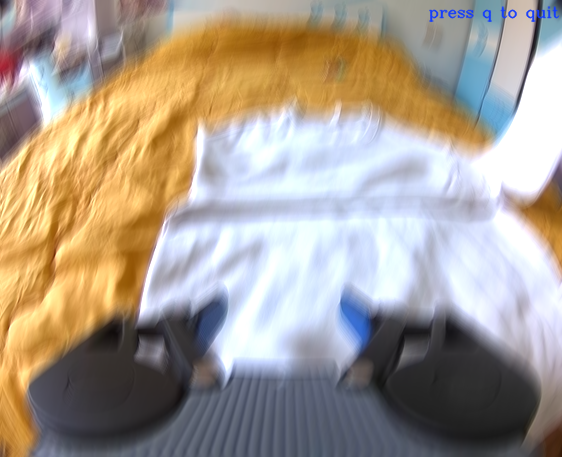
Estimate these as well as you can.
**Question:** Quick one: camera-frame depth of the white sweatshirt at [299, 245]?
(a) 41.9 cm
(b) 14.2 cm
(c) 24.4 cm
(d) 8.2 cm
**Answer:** (c)

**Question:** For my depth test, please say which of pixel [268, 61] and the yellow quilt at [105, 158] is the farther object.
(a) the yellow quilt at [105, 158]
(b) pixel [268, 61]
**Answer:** (b)

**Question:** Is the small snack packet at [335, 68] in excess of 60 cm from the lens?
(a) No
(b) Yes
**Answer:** (b)

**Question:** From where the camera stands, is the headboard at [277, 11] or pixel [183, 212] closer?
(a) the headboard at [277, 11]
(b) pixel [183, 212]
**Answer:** (b)

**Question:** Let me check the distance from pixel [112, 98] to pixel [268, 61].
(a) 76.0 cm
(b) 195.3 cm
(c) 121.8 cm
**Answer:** (a)

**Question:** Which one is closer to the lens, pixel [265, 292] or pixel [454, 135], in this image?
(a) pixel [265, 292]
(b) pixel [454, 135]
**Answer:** (a)

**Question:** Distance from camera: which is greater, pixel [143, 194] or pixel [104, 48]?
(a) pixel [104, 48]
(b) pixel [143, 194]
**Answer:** (a)

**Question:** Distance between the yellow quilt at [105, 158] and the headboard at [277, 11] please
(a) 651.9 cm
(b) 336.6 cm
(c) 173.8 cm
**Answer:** (c)

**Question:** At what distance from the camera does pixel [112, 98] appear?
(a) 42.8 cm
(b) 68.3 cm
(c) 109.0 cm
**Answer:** (b)

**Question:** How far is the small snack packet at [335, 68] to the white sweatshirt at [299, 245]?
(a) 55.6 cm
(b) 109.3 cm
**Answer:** (b)

